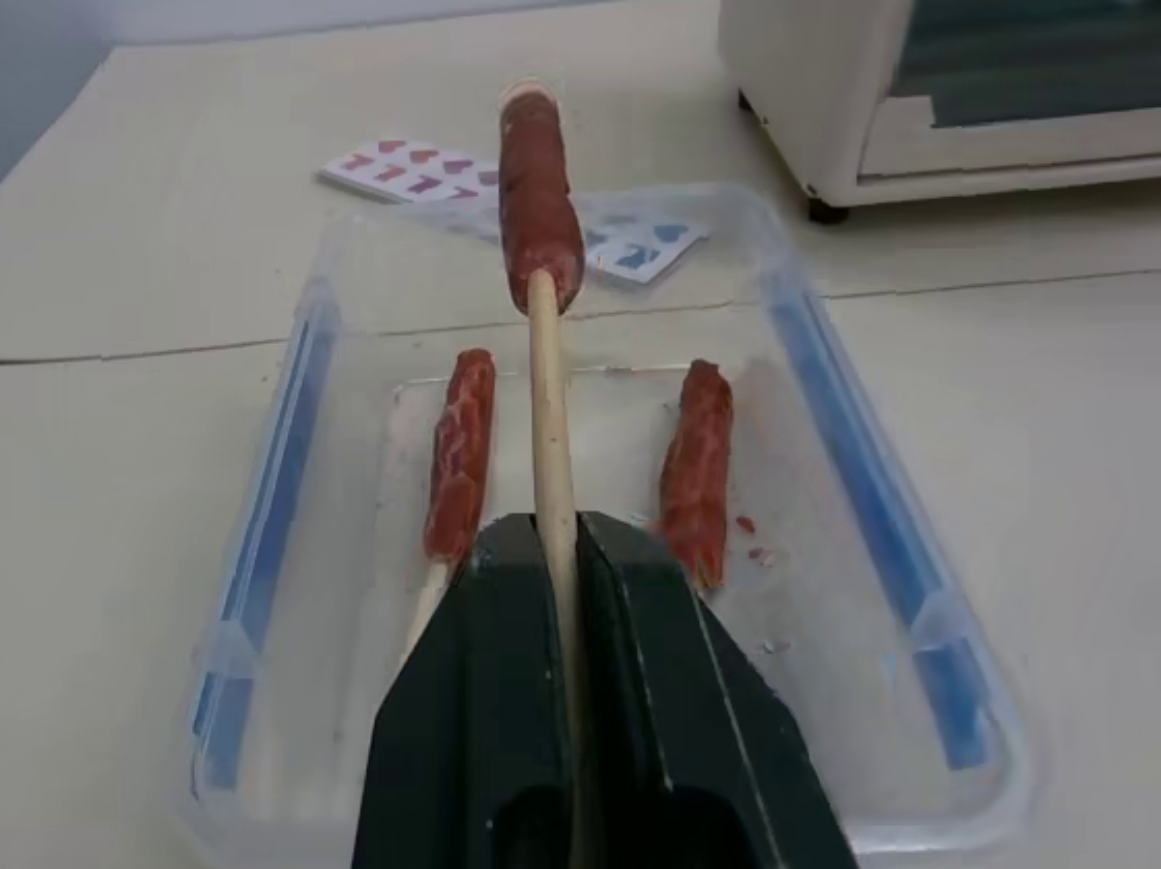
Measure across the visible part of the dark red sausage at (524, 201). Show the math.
Real size: about 1.4 cm
Edges: (499, 205), (567, 195)
Size in pixels = sqrt((567 - 499)^2 + (205 - 195)^2) = 69 px
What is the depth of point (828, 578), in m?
0.21
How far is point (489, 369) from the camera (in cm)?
25.3
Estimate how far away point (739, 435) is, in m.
0.25
